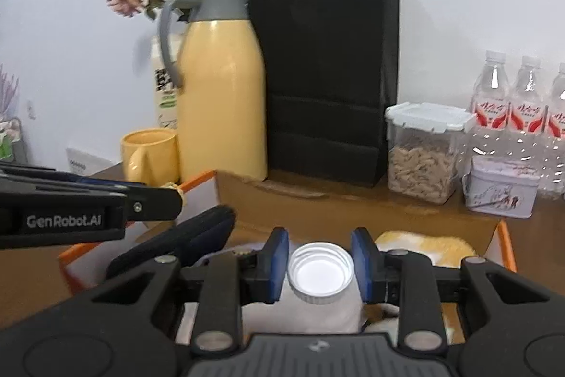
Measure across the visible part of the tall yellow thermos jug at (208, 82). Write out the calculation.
Physical size ≈ 12.5 cm
Endpoints: (177, 87), (264, 73)
Size in pixels = √((264 − 177)² + (87 − 73)²) = 88 px
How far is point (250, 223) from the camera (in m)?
0.416
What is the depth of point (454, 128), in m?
0.450
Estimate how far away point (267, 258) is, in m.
0.103
